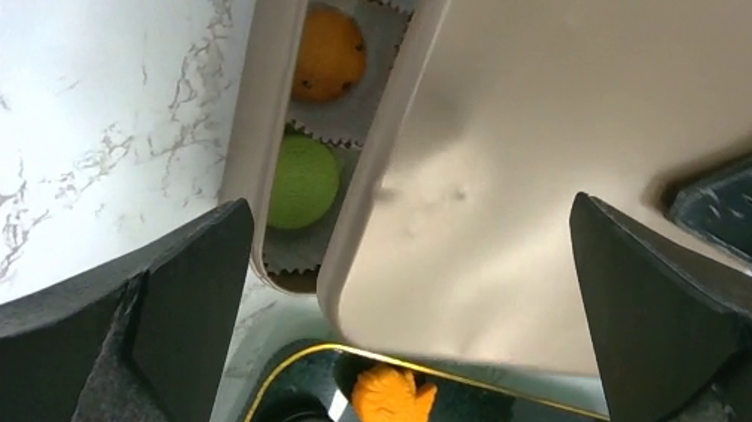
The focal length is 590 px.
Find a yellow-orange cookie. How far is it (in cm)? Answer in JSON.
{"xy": [332, 61], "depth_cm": 26.3}
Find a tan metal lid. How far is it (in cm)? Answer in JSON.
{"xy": [616, 36], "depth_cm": 19.1}
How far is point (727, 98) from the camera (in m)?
0.218
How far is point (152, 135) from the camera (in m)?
0.243
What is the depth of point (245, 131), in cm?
23.7
